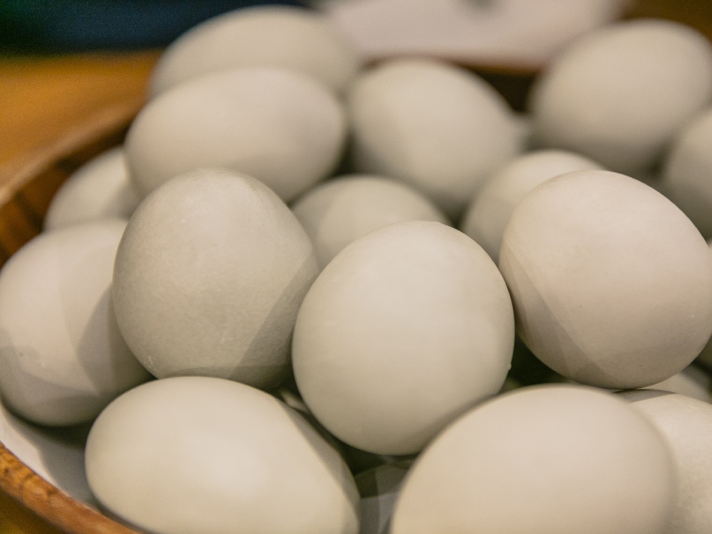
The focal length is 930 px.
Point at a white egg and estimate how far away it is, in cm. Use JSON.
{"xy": [403, 337], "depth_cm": 18.5}
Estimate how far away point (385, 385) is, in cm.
18.5
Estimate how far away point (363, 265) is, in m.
0.19
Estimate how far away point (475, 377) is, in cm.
19.1
